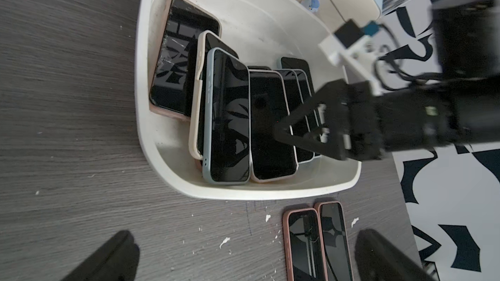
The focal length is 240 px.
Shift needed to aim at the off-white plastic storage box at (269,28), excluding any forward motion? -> 5.2 cm right; 2.2 cm up.
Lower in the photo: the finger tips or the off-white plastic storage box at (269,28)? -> The finger tips.
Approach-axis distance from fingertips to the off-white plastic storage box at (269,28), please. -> 39.0 cm.
